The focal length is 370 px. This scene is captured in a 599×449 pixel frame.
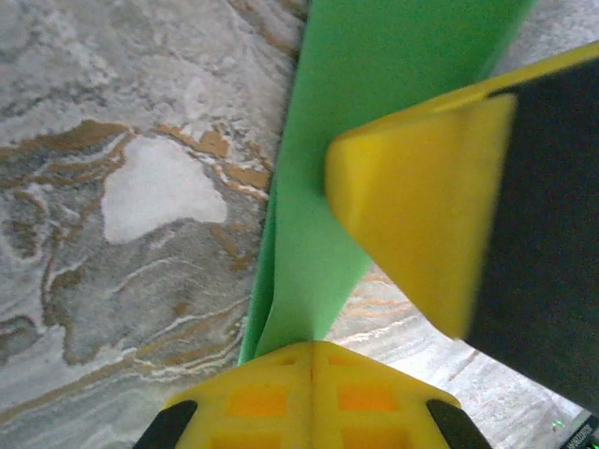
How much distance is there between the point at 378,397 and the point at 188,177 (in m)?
0.054

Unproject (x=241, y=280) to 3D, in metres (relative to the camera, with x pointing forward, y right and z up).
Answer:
(0.079, -0.014, -0.012)

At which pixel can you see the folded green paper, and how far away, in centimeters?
(393, 65), 8.2 centimeters

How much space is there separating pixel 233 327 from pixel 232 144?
1.59 inches

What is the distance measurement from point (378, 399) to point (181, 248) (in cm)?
4.7

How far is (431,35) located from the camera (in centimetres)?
8.6

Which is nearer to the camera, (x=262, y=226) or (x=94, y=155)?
(x=94, y=155)

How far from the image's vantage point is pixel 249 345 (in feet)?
0.280

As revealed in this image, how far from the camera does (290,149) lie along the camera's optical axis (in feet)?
0.244

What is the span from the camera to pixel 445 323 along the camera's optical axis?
0.181 ft

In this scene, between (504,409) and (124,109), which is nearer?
(124,109)

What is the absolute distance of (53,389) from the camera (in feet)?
0.211

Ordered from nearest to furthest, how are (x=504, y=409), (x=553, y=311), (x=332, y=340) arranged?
(x=553, y=311) < (x=332, y=340) < (x=504, y=409)

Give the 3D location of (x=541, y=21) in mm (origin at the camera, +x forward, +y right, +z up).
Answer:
(109, 71, 61)

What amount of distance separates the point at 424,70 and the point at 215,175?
2.24 inches

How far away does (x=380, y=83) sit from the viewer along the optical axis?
0.082 m

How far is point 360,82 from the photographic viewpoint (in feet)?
0.259

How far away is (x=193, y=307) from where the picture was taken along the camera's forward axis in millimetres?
74
